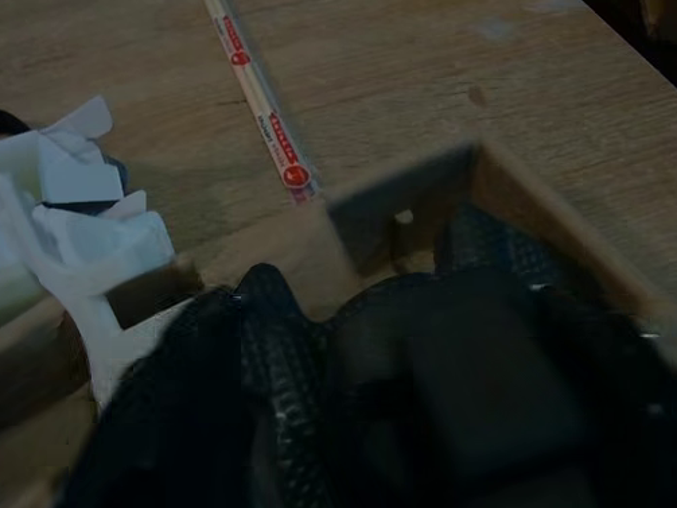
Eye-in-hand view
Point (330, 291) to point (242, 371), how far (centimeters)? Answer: approx. 6.3 cm
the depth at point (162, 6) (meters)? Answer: approx. 0.326 m
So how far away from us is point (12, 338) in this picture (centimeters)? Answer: approx. 15.0 cm
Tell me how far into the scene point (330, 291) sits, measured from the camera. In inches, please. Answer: approx. 6.4 in
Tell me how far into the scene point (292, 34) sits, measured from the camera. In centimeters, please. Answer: approx. 30.4 cm
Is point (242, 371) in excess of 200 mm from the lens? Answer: nope
